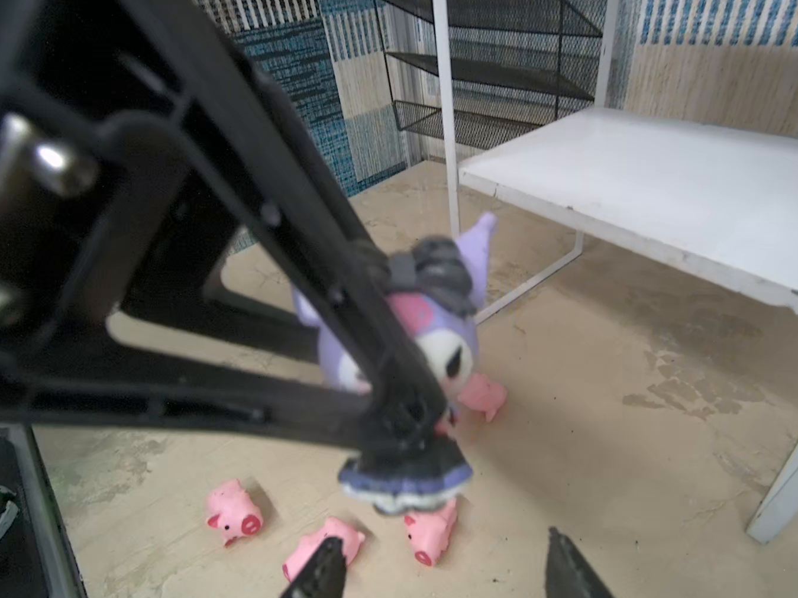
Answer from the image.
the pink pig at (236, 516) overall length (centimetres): 3.9
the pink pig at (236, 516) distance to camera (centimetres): 27.6
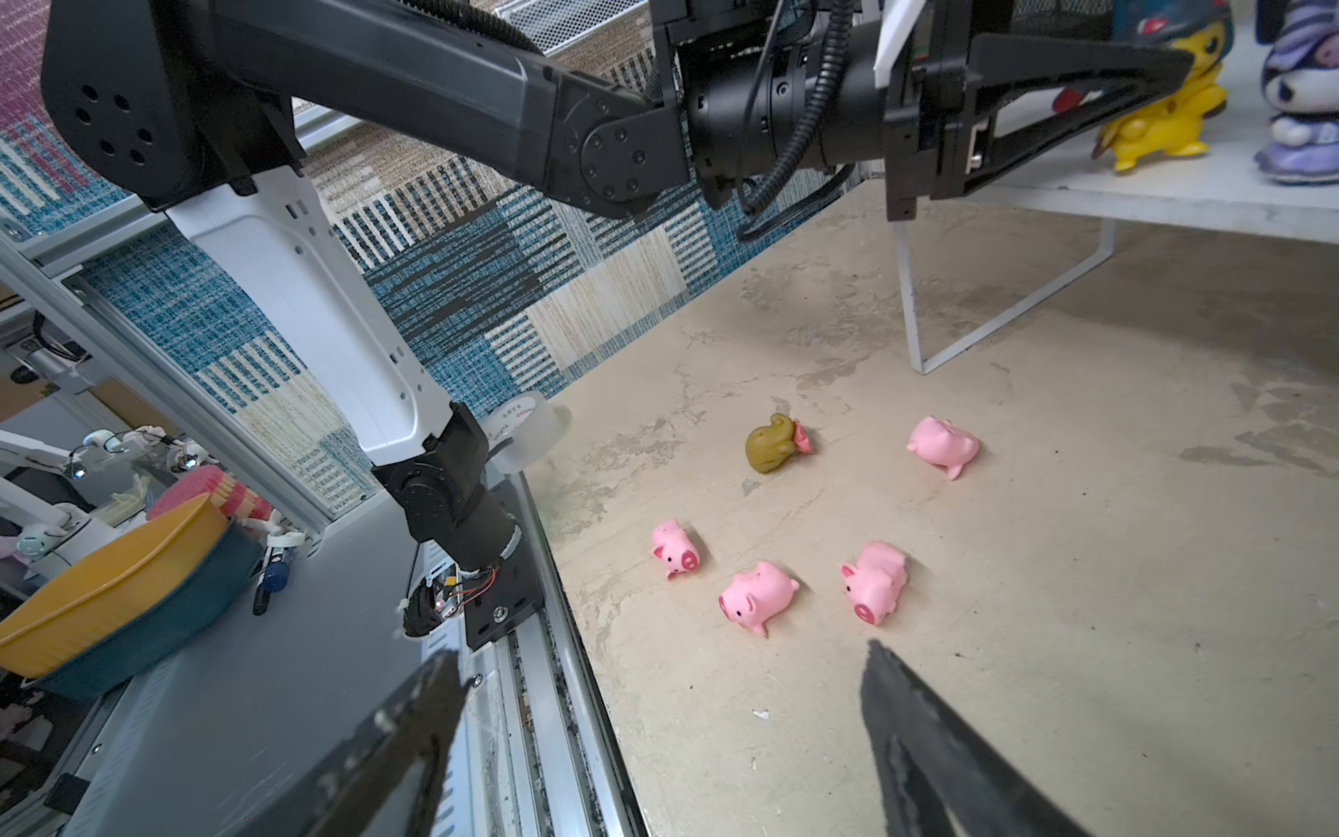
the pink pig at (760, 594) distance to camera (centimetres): 29.7
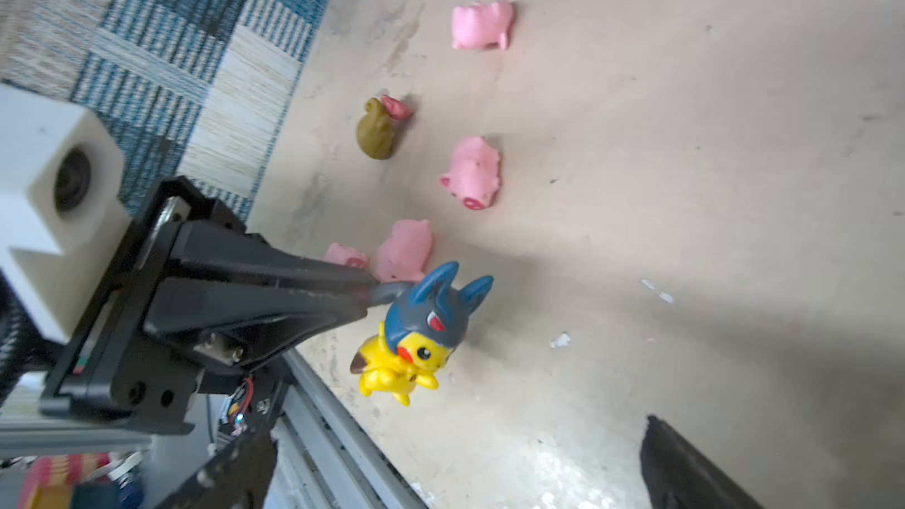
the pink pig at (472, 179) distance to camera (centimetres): 22.4
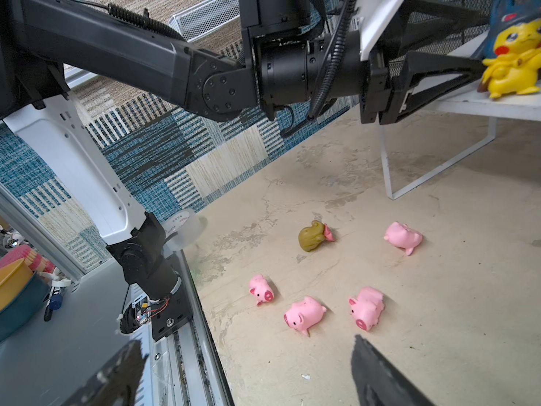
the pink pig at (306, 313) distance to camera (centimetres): 29.6
